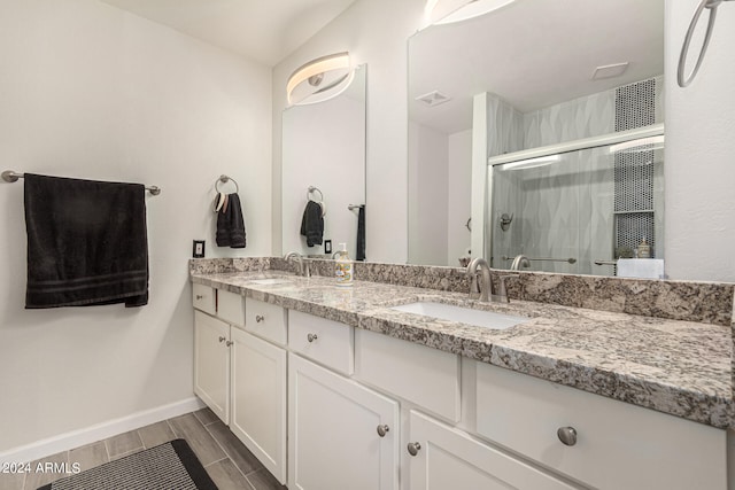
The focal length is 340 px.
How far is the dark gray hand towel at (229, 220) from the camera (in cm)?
220.9
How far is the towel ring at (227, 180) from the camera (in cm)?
225.2
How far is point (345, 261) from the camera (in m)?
1.584
